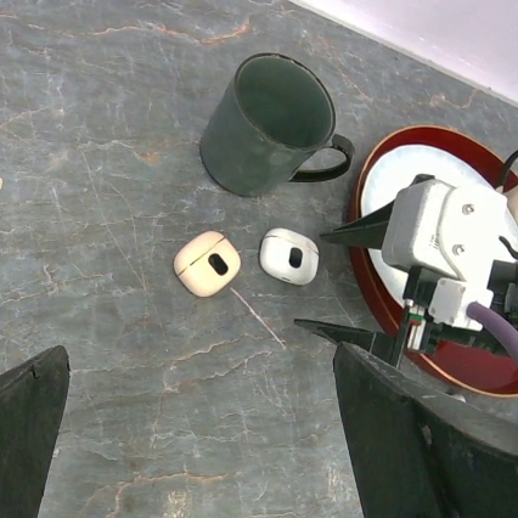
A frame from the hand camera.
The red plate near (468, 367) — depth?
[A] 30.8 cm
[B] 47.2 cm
[B] 47.2 cm
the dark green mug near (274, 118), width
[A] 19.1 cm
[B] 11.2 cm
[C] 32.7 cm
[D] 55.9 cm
[B] 11.2 cm
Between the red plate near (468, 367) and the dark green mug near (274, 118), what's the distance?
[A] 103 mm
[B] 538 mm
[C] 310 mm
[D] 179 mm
[C] 310 mm
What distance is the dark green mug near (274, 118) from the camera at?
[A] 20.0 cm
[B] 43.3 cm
[B] 43.3 cm
